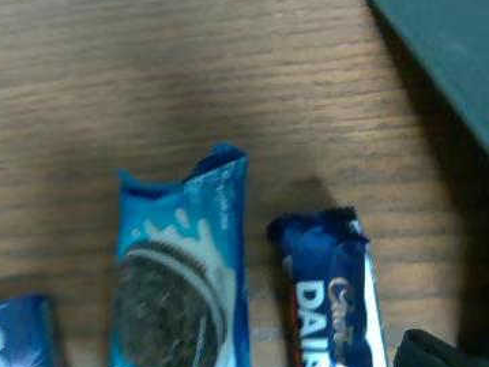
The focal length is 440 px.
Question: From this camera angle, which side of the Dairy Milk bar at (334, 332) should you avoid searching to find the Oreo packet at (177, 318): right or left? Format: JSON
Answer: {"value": "right"}

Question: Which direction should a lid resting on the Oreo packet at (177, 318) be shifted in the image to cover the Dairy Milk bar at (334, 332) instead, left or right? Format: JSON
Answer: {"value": "right"}

